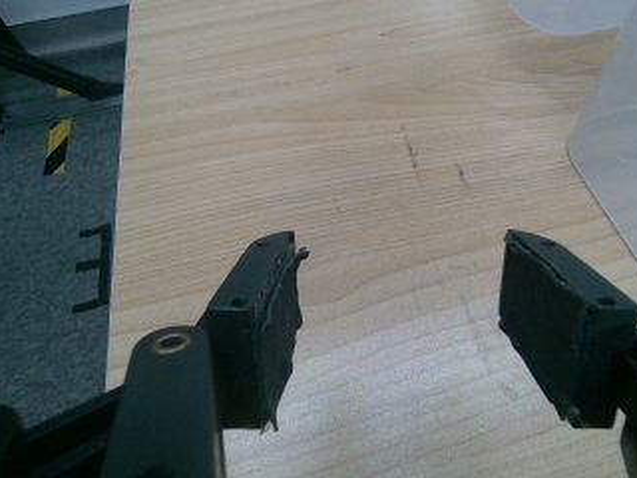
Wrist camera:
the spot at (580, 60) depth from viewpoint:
239 mm
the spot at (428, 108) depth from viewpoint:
234 mm
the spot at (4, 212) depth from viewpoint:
1014 mm
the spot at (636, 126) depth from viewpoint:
161 mm
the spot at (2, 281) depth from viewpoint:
917 mm
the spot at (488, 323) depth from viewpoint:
170 mm
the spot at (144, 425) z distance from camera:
55 mm
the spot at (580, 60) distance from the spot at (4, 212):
1148 mm
